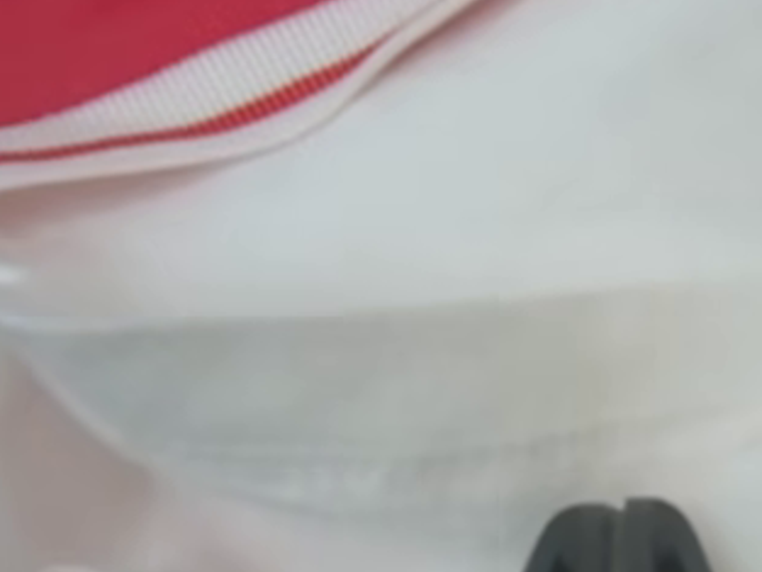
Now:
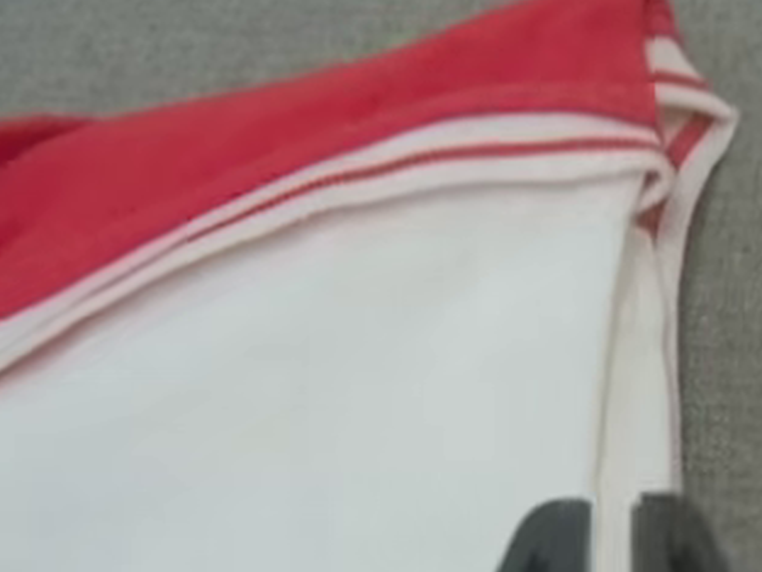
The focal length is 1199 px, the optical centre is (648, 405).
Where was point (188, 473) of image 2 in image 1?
[697, 177]
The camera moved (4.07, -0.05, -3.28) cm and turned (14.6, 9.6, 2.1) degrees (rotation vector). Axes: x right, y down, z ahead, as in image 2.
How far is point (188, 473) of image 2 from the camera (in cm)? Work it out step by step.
Match in image 1: (697, 177)
Lens distortion: small
Without the rotation = (697, 177) rotated by (-14.6, -9.6, -2.1) degrees = (492, 488)
Shift in x = 492 - 188 = 304 px
Pixels from centre = 492 - 648 = -156 px
Depth = (focal length * move right - pixels from centre * move ahead) / shift = (1199 * 4.07 - (-156) * (-3.28)) / 304 = (4879.93 - 511.68) / 304 = 4368.25 / 304 = 14.4 cm
